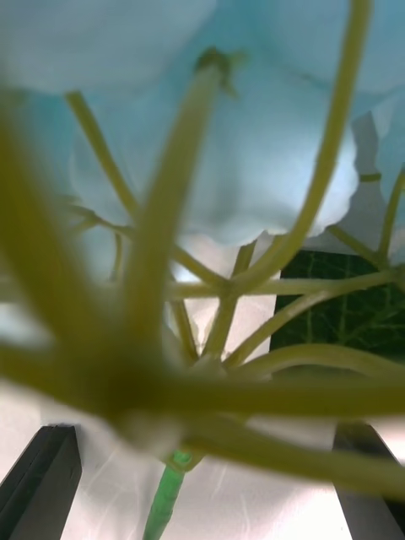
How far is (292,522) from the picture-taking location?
4.22 inches

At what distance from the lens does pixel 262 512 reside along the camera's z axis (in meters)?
0.107

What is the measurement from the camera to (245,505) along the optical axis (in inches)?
4.18
